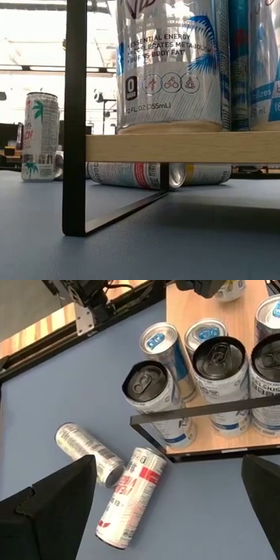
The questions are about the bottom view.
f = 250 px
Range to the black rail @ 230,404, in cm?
25.1 cm

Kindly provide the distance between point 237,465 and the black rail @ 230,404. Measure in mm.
184 mm

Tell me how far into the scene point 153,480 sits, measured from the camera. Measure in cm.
40.6 cm

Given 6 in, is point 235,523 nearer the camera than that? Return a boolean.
false

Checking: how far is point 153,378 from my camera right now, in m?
0.278 m

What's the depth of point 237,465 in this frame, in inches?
15.7 in

